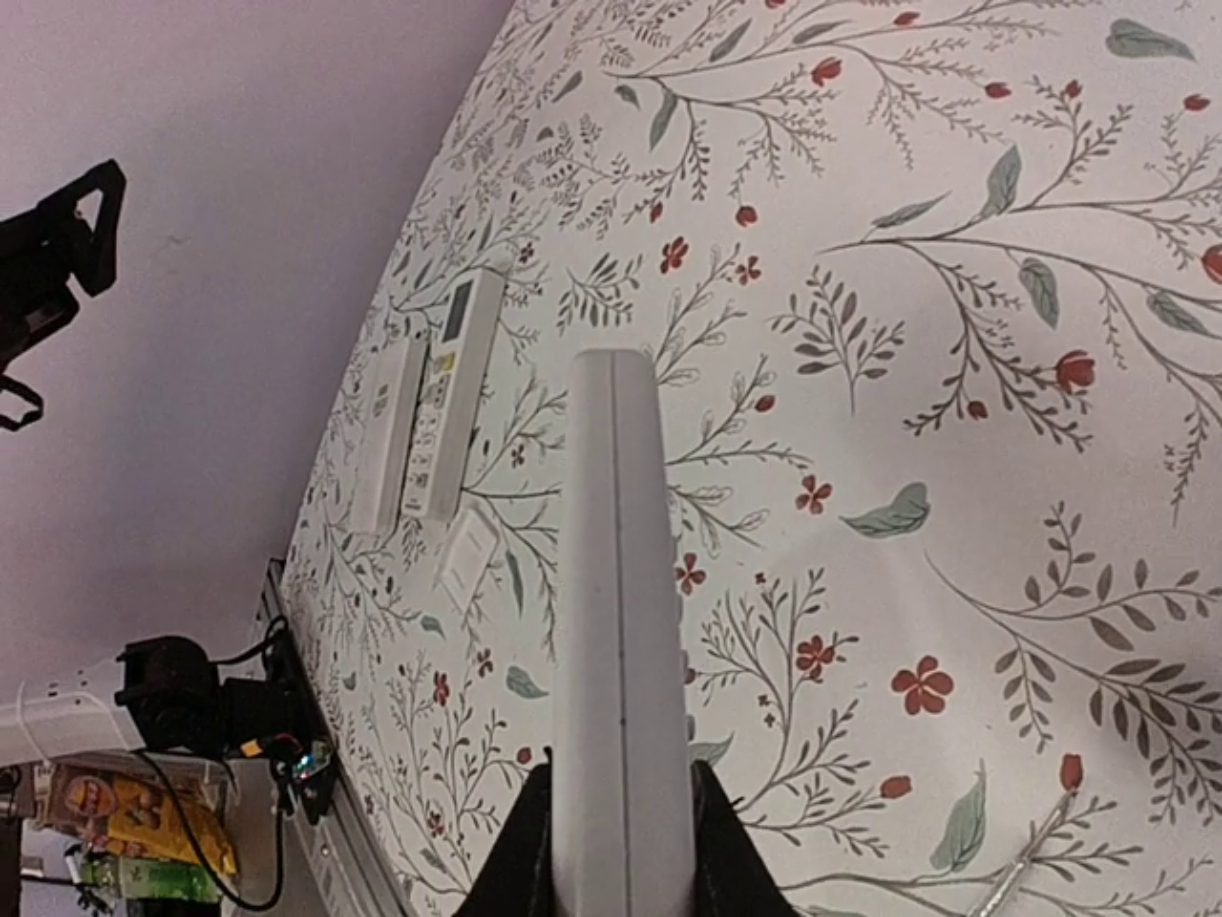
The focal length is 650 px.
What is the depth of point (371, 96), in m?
0.548
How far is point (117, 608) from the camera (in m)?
0.543
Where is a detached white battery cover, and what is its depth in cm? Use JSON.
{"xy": [621, 782], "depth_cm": 6.6}
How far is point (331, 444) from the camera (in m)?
0.563
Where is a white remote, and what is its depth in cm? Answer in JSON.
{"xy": [461, 354], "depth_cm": 35.7}
